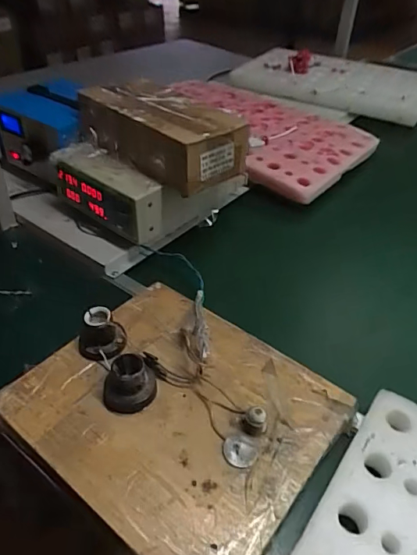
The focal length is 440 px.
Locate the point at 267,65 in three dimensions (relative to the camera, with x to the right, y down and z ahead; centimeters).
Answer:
(19.4, -69.9, 145.0)

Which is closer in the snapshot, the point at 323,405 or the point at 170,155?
the point at 323,405

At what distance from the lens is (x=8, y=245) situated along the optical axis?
75.9cm

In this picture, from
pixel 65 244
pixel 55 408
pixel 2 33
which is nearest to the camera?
pixel 55 408

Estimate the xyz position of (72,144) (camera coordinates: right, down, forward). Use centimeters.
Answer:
(-22.7, -22.1, 73.1)

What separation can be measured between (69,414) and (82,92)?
53.6 centimetres

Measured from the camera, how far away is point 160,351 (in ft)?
1.871

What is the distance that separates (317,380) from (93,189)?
0.452 metres

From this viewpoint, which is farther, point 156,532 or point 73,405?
point 73,405

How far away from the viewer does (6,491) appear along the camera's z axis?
104.8cm

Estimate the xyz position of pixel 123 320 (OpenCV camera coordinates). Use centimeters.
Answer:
(-11.7, 6.0, 60.6)

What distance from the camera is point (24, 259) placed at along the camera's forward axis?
0.730m

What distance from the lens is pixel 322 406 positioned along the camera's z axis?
0.508 meters

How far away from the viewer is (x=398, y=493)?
0.422 meters

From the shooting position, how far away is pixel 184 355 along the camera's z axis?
0.566 m

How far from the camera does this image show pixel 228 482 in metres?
0.441

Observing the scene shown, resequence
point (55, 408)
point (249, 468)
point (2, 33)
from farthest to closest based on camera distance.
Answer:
point (2, 33) > point (55, 408) > point (249, 468)

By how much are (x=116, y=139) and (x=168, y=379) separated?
0.400 meters

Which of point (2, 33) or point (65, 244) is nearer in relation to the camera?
point (65, 244)

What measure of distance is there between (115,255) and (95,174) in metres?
0.134

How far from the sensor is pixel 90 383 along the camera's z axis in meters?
0.525

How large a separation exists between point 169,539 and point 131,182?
482mm

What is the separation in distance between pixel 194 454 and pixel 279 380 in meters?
0.144
